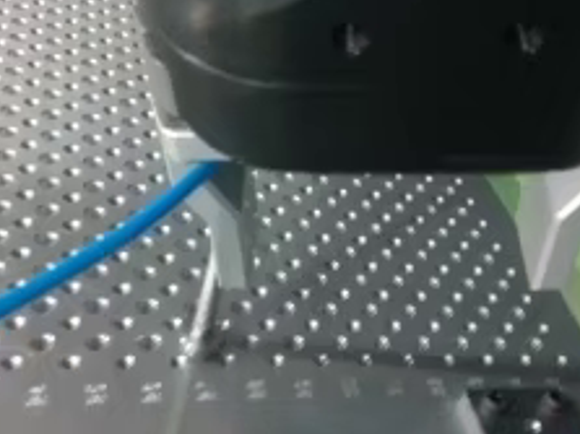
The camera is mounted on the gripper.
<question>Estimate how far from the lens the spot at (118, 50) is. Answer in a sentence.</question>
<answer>The spot at (118, 50) has a depth from the camera of 19.7 in.</answer>
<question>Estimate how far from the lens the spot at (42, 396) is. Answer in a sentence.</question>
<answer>The spot at (42, 396) has a depth from the camera of 11.3 in.</answer>
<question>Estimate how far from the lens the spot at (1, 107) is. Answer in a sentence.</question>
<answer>The spot at (1, 107) has a depth from the camera of 16.6 in.</answer>
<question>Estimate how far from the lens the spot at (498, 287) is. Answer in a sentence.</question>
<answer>The spot at (498, 287) has a depth from the camera of 15.7 in.</answer>
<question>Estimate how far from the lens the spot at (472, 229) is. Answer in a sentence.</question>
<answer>The spot at (472, 229) has a depth from the camera of 17.0 in.</answer>
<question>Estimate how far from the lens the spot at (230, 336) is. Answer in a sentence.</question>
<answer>The spot at (230, 336) has a depth from the camera of 12.9 in.</answer>
